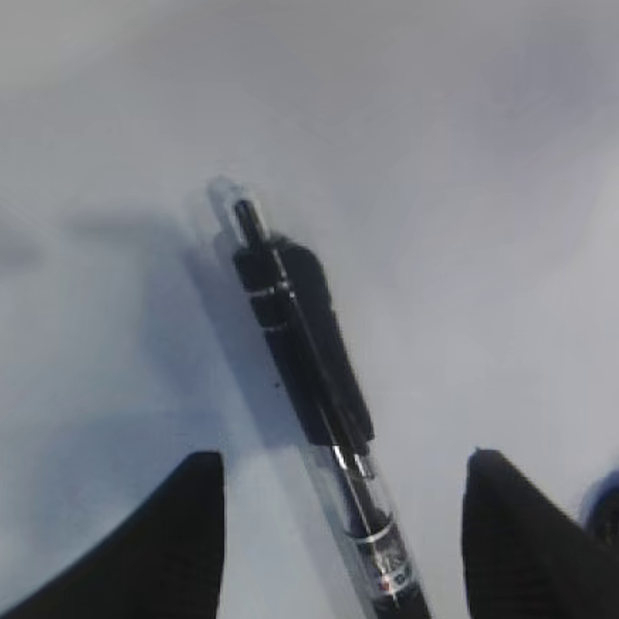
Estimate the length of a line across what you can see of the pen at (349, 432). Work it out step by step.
Actual span ≈ 1.4 cm
Endpoints: (311, 446), (371, 425)
Span in pixels = sqrt((371 - 311)^2 + (446 - 425)^2) = 64 px
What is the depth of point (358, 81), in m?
0.14
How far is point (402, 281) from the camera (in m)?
0.15
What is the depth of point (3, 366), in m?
0.13
